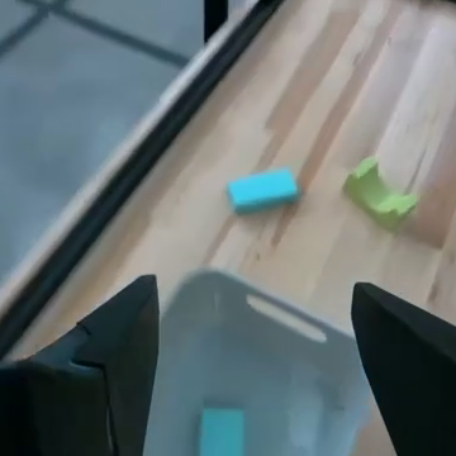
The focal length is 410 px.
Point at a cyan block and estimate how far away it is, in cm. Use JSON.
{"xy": [261, 190], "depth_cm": 37.5}
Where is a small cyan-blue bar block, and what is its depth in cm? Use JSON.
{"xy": [217, 418], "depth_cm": 28.2}
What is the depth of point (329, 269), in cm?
35.8
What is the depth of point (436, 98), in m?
0.463
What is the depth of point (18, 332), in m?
0.315
